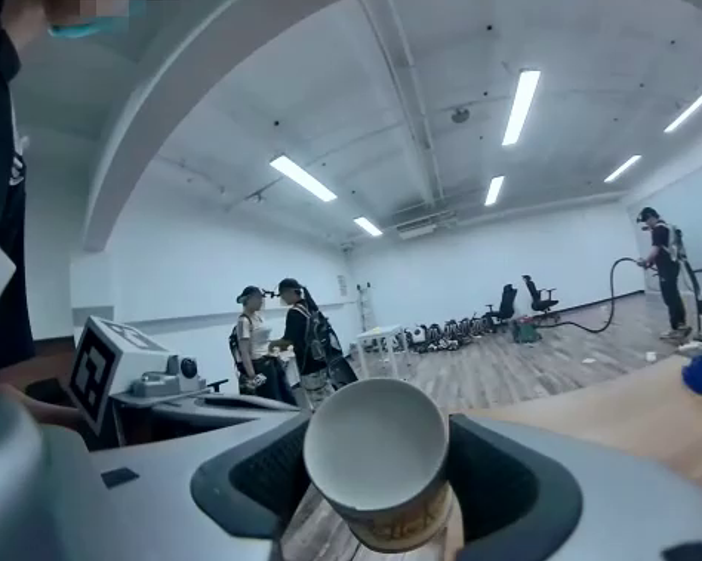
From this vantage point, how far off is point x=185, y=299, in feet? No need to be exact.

8 feet

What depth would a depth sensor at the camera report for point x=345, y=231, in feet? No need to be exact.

19 feet

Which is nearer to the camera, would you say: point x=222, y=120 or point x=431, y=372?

point x=222, y=120

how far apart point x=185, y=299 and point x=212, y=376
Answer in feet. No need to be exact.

3 feet

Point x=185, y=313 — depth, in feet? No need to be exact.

8 feet

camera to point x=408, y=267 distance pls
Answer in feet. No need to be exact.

19 feet

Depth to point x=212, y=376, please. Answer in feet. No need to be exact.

8 feet

